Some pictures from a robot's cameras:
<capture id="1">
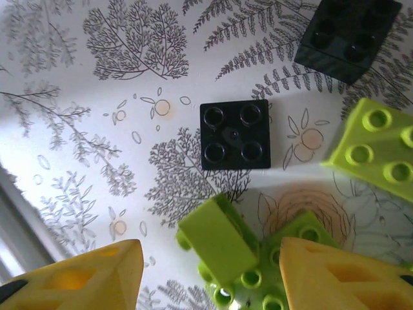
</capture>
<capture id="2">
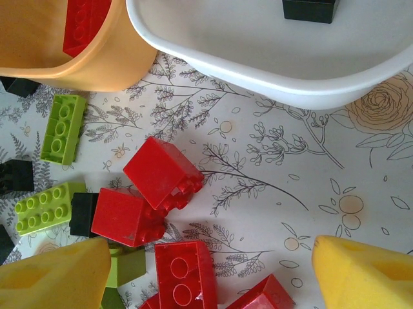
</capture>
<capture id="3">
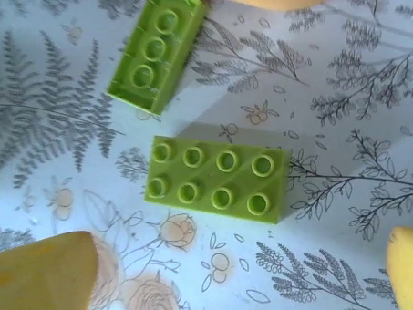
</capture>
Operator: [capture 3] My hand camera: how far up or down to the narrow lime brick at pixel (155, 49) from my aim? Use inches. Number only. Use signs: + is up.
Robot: 0.9
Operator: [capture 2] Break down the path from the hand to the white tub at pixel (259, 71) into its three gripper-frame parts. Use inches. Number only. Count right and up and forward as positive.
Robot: (0.9, 2.3, 1.9)
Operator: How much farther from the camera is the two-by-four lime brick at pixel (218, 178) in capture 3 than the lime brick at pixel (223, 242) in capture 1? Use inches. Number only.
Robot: 2.3
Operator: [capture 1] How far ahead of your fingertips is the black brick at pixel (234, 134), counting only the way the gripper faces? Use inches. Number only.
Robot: 1.5
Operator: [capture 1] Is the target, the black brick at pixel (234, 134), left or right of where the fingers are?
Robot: right
